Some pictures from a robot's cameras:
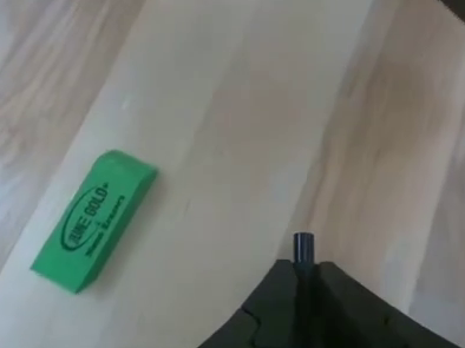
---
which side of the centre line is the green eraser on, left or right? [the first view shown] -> Left
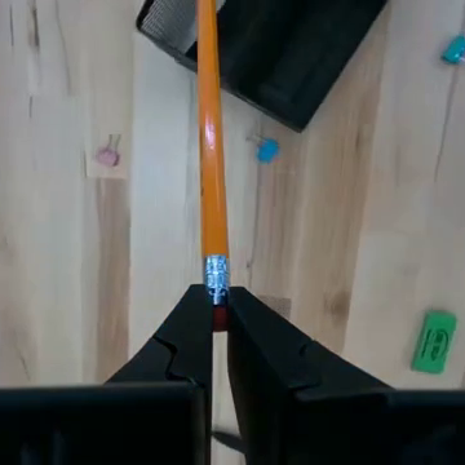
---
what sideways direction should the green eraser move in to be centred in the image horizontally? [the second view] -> Left
